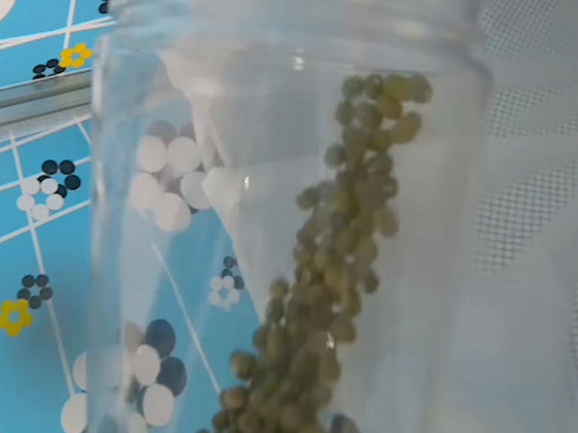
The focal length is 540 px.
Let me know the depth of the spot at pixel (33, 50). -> 0.515 m
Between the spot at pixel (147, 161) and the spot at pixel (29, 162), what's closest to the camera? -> the spot at pixel (147, 161)
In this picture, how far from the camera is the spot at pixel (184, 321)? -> 0.061 m
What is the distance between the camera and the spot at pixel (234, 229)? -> 0.060 m
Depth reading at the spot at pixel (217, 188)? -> 0.060 m
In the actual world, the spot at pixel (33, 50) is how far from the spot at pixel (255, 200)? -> 0.547 m
